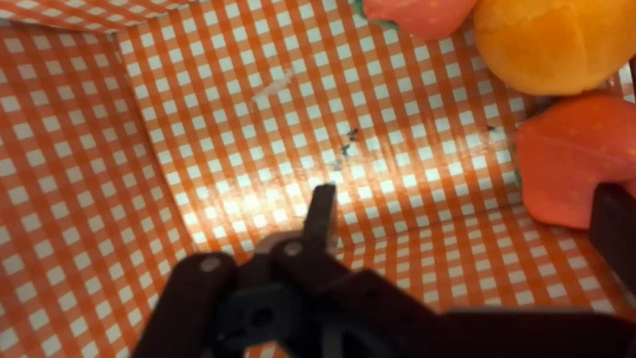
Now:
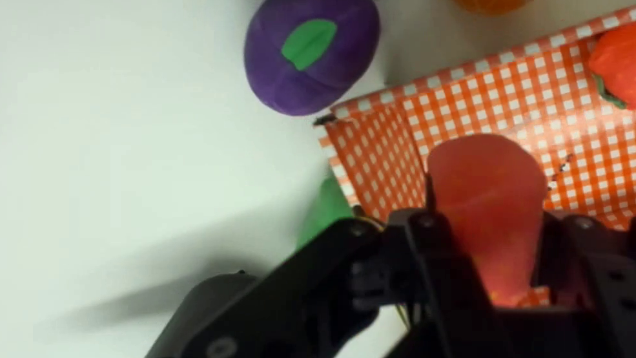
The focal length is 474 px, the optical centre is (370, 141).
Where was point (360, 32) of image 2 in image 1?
out of view
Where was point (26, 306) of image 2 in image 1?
out of view
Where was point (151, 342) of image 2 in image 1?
out of view
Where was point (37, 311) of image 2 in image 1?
out of view
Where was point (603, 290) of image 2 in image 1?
on the gripper
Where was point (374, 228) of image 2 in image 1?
on the gripper
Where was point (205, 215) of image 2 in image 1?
out of view
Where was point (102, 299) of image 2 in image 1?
out of view
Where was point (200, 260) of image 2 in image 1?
out of view
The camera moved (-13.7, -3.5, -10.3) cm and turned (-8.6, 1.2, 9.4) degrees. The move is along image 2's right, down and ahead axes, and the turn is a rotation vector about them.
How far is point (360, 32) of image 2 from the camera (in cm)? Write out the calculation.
Same point in image 1: out of view, so can't triangulate
Estimated depth ≈ 24.4 cm
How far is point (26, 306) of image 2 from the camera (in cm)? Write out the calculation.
Same point in image 1: out of view, so can't triangulate
Estimated depth ≈ 40.2 cm
